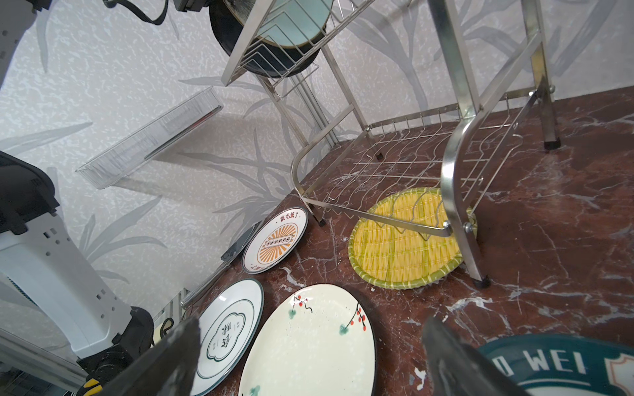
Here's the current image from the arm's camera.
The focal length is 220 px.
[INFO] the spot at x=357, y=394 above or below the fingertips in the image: below
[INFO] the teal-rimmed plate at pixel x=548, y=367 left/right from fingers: right by 0.18 metres
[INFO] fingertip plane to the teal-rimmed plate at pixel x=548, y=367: 0.03 metres
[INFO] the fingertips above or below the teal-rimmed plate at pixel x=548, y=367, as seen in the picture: above
